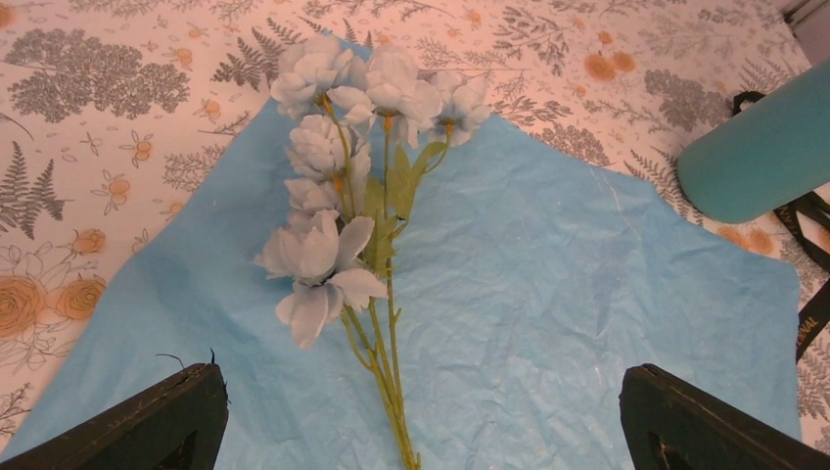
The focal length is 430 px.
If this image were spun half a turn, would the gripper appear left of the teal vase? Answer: No.
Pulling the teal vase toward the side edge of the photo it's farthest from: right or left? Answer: Left.
